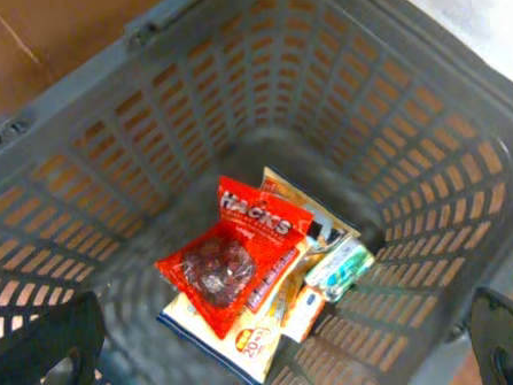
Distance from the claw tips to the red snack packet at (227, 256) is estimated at 327 mm.
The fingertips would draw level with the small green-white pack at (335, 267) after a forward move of 257 mm.
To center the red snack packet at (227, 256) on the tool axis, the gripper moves 67 mm left and 186 mm down.
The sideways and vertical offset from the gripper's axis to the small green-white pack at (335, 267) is 52 mm right and 198 mm down.
